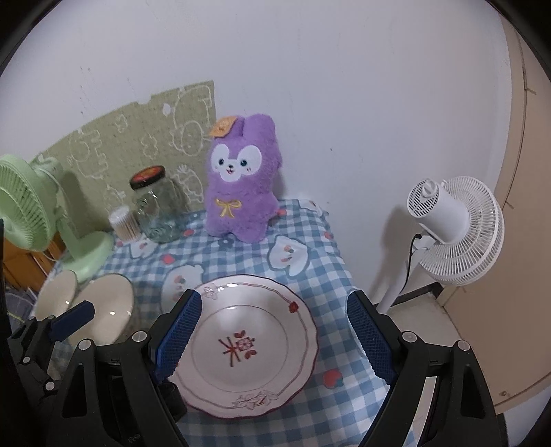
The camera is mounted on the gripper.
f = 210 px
width of the purple plush located at (x=243, y=160) - 111 mm
closer to camera (the blue checked cloth located at (x=330, y=286) vs the white fan located at (x=454, y=218)) - the blue checked cloth
the pink-rimmed plate located at (x=249, y=354) z-depth - 213 mm
